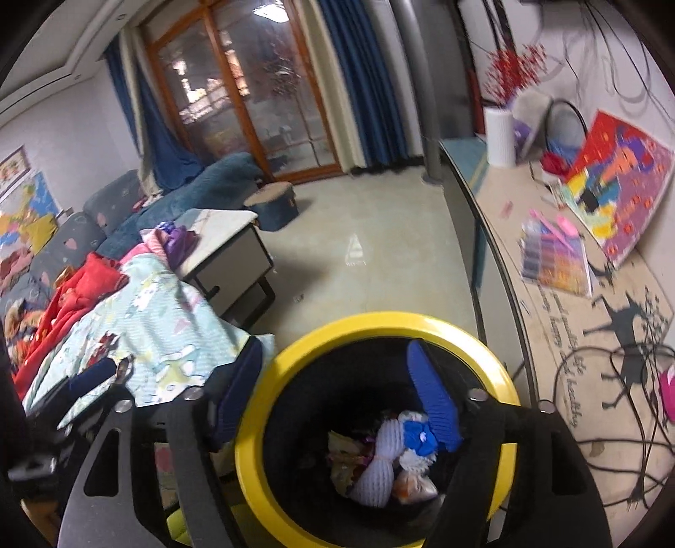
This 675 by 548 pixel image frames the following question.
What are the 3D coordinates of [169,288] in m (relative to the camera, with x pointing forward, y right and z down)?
(0.371, -0.280, 0.019)

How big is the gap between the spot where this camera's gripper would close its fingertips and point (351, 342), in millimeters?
167

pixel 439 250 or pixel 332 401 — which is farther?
pixel 439 250

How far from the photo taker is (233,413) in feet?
0.258

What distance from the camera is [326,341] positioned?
284 mm

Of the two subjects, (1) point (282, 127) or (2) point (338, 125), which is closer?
(2) point (338, 125)

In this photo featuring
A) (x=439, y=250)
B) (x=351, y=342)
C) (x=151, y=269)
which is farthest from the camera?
(x=439, y=250)

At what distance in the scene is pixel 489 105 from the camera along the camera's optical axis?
3.517ft

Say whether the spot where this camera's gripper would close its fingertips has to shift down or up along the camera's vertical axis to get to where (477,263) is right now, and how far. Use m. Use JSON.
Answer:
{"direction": "up", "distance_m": 0.074}

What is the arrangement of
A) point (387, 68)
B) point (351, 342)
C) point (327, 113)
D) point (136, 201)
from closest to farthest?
point (351, 342) → point (387, 68) → point (327, 113) → point (136, 201)

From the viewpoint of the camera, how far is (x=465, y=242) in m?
0.760

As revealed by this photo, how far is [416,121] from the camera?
1.614 metres

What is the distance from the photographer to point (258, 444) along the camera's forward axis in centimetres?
21.5

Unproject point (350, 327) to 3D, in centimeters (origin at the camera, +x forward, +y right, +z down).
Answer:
(28.8, 1.7, 5.6)

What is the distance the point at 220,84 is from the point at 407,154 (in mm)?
1895

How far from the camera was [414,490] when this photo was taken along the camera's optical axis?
27.2 cm

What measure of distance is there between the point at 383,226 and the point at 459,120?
0.865 metres

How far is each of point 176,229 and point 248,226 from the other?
0.275 meters

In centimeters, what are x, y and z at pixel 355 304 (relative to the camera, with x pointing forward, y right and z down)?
(100.6, 7.9, 10.4)

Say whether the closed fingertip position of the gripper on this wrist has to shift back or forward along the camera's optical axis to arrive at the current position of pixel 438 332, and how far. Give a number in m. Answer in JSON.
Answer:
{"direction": "forward", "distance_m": 0.118}

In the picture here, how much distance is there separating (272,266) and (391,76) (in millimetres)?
1584

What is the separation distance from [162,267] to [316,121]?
203.4 centimetres

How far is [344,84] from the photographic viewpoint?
4.636ft

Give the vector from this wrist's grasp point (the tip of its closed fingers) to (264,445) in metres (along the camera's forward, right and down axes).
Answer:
(0.096, -0.076, 0.141)

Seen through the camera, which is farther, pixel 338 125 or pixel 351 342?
pixel 338 125

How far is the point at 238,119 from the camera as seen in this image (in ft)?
6.609

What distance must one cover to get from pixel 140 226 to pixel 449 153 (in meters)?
2.285
